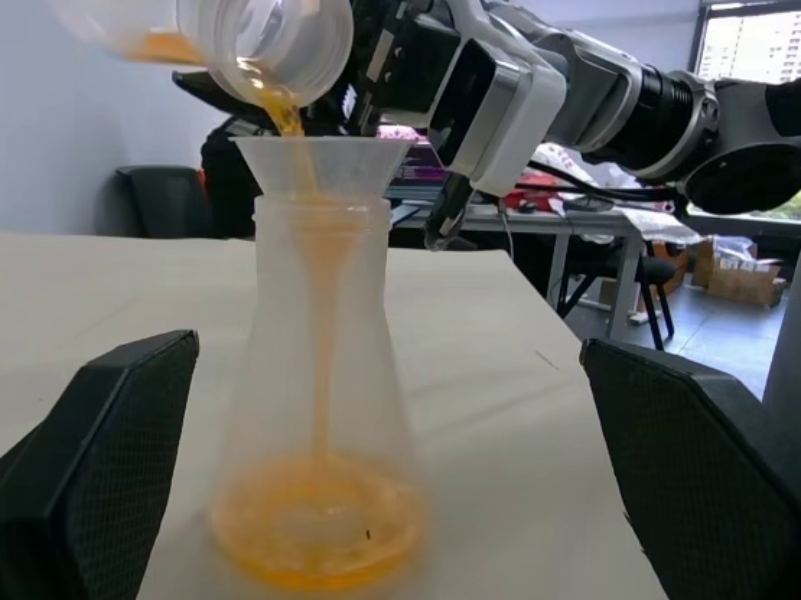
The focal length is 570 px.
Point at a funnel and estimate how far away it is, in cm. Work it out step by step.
Pixel: (348, 165)
Edge pixels: (248, 167), (397, 167)
Size in the image = 397 - 248 = 149 px
True size: about 4.2 cm
Depth = focal length * true size / size in the image = 570 * 4.2 / 149 = 16.1 cm
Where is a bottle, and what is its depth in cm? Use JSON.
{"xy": [282, 20], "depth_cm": 17.2}
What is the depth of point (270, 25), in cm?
17.1
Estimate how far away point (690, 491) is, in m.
0.070
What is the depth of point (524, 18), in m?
0.260
